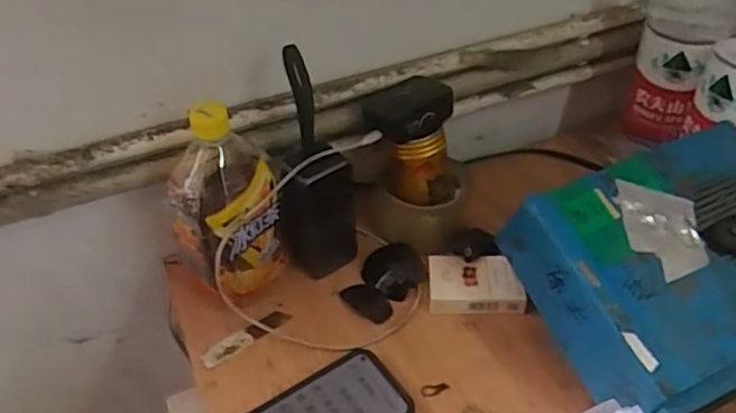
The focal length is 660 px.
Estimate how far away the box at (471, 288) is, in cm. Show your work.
Edges: (429, 288), (524, 288)
Actual span ≈ 9.1 cm
Apparent span = 524 − 429 = 95 px
Distance from the camera = focal length × actual span / apparent span = 660 × 9.1 / 95 = 63.2 cm
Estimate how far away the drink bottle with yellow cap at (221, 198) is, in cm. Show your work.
Edges: (213, 102), (234, 294)
Actual span ≈ 17.4 cm
Apparent span = √((234 − 213)² + (294 − 102)²) = 193 px
Distance from the camera = focal length × actual span / apparent span = 660 × 17.4 / 193 = 59.5 cm
